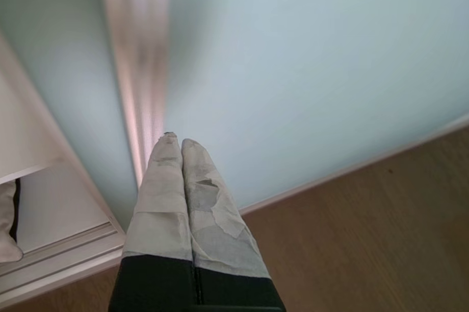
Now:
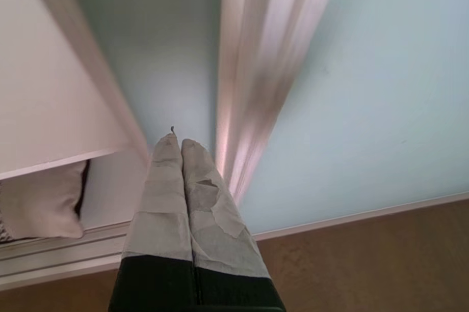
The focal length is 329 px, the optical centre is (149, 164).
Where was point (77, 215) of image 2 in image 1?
[14, 239]
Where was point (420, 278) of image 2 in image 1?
[321, 244]
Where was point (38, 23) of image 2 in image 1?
out of view
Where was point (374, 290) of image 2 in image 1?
[290, 262]
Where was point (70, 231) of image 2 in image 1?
[8, 255]
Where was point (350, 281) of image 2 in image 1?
[270, 258]
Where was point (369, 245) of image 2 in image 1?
[280, 224]
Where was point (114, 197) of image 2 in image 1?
[49, 217]
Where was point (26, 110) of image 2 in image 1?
out of view
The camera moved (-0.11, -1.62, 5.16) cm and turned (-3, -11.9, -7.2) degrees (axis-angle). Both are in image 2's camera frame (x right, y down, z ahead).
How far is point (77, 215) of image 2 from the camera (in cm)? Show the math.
Same point in image 1: (14, 239)
Lens distortion: small
Corrected for the turn = (14, 239) rotated by (3, 11.9, 7.2) degrees = (83, 205)
Parallax in y = 205 - 215 = -10 px
Pixels from centre = 205 - 164 = 41 px
Depth = (focal length × move down - pixels from centre × move ahead) / parallax = (329 × (-1.62) - 41 × 5.16) / (-10) = (-532.98 - 211.56) / (-10) = -744.54 / (-10) = 74.5 cm
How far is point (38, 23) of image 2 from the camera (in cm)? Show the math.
Same point in image 1: out of view, so can't triangulate
Depth ≈ 45.9 cm
